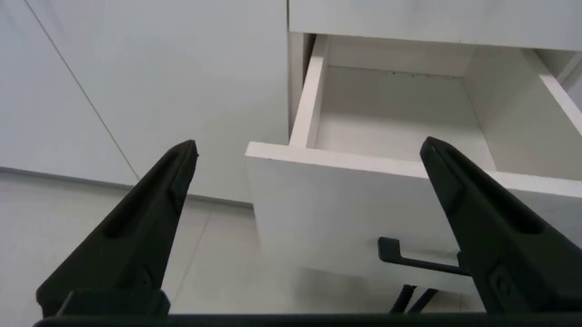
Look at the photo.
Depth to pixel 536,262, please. 7.1 centimeters
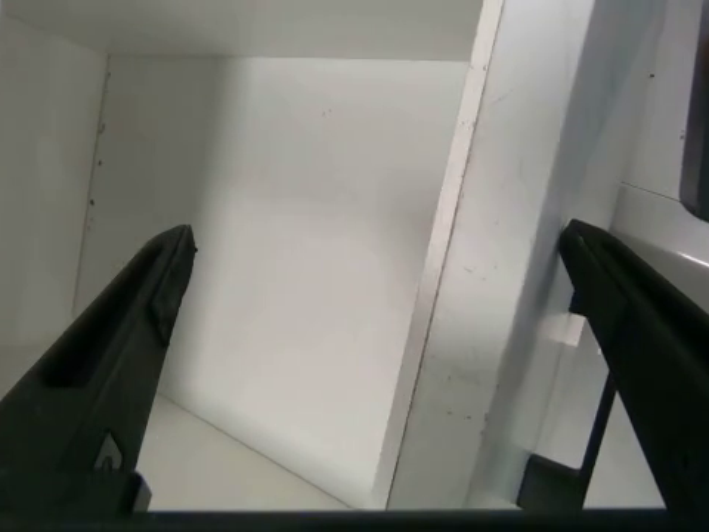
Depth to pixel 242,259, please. 35.4 centimeters
